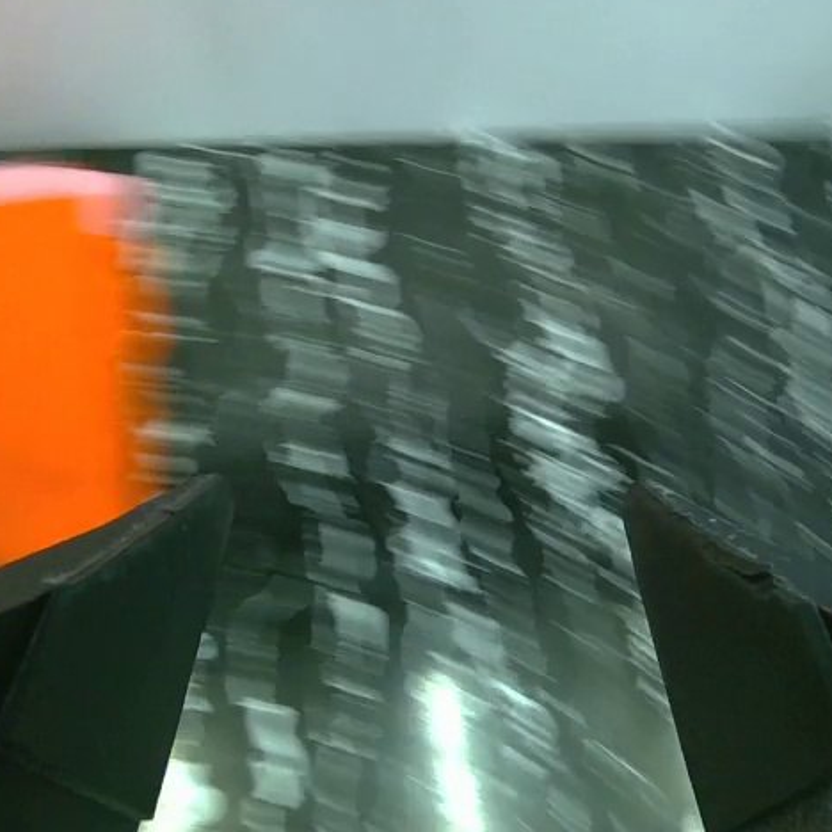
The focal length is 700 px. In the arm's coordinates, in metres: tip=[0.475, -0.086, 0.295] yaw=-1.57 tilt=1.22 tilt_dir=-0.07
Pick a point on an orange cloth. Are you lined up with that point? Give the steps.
Orange cloth: at (11, 312)
Spot straight below the gripper: (339, 603)
Error right in the image ≈ -0.198 m
Error up in the image ≈ 0.151 m
Image right, in the arm's axes = (cos(yaw), sin(yaw)) = (cos(-1.57), sin(-1.57)) = (0.001, -1.000)
Image up, in the arm's axes = (-sin(yaw), cos(yaw)) = (1.000, 0.001)
Move = error right × image right + error up × image up = -0.198 × (0.001, -1.000) + 0.151 × (1.000, 0.001) = (0.151, 0.198) m
Target = tip + move = (0.475, -0.086) + (0.151, 0.198) = (0.626, 0.112) m
Length of the move = √(0.151² + 0.198²) = 0.249 m
Lined up (within 0.02 m)? 0.249 ≥ 0.02, so no
